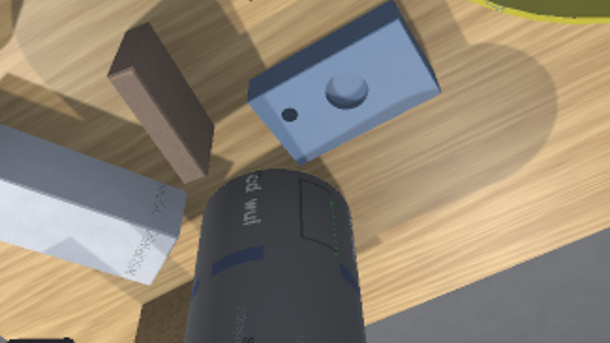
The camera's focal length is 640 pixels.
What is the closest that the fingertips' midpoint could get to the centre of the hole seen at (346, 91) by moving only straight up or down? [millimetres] 49
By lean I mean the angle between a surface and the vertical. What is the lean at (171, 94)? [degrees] 0
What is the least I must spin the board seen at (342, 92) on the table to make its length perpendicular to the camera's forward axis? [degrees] 33
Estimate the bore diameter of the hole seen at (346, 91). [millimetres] 18
